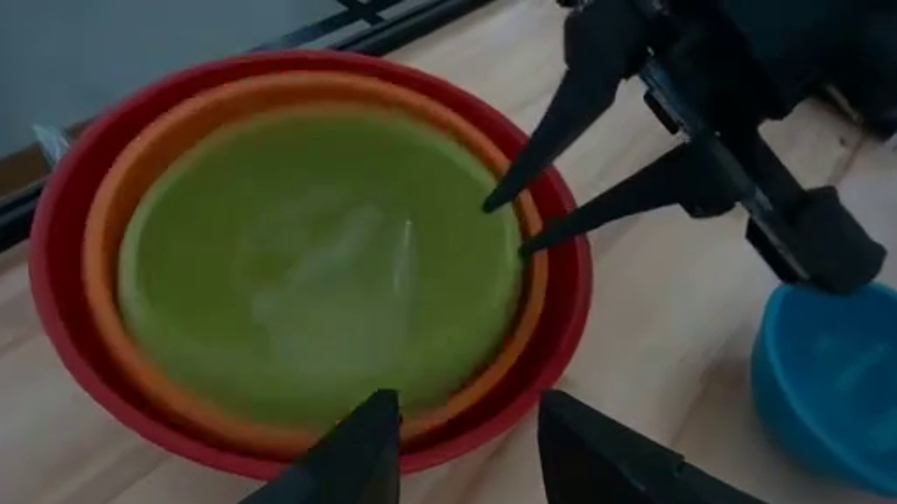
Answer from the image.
Input: Along the approach direction, how far is the orange bowl seen at (105,209) past the fingertips, in inches? Leave out the unit.
Output: 6.4
Input: Move the end effector until it points at the orange bowl seen at (105,209) — how far in each direction, sideways and vertical, in inches? Leave out the unit. Positive means right and up.
Output: [-6.2, +0.6]
